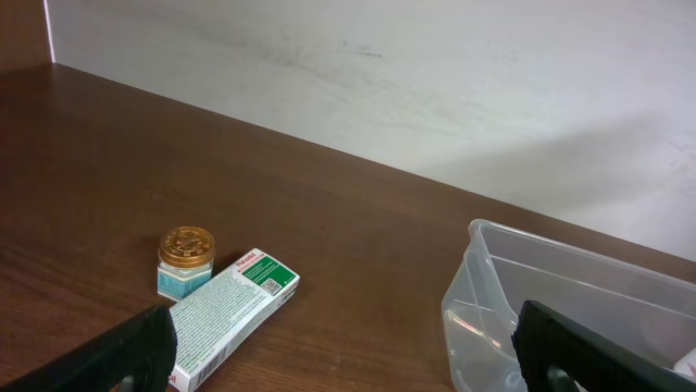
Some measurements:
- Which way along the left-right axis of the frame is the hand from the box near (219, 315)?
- right
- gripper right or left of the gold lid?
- right
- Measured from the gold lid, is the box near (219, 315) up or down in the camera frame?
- down
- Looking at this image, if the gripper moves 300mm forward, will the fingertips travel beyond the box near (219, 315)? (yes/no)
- yes
